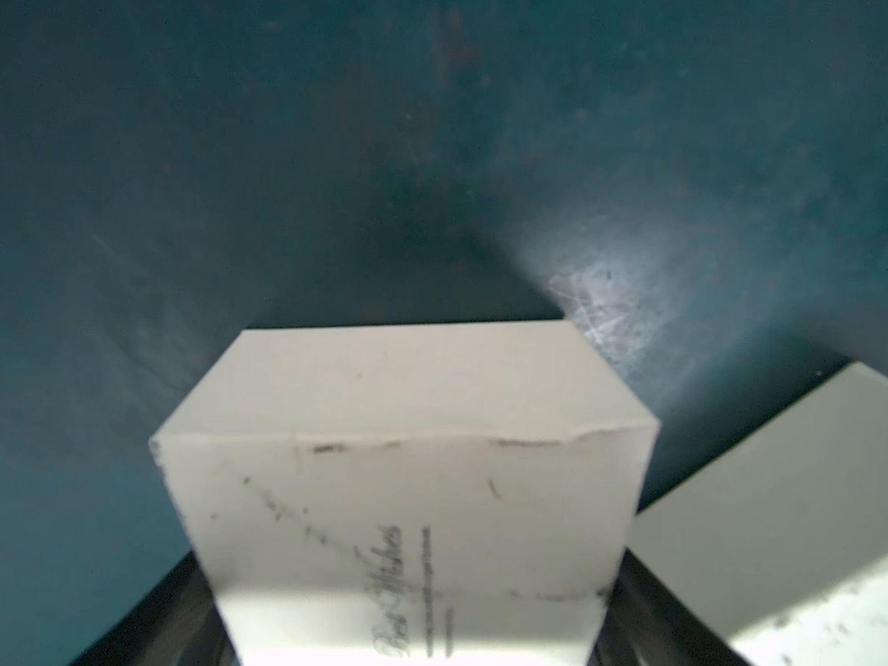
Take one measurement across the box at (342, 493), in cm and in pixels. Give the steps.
Real span ≈ 7.7 cm
Endpoints: (170, 493), (639, 493)
Apparent span = 639 - 170 = 469 px
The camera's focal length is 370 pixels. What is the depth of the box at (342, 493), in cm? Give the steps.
Distance = focal length * real span / apparent span = 370 * 7.7 / 469 = 6.1 cm
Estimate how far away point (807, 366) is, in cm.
8.8
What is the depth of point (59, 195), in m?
0.08
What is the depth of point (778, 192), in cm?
7.3
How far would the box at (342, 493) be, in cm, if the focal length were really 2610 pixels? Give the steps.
Distance = focal length * real span / apparent span = 2610 * 7.7 / 469 = 42.9 cm
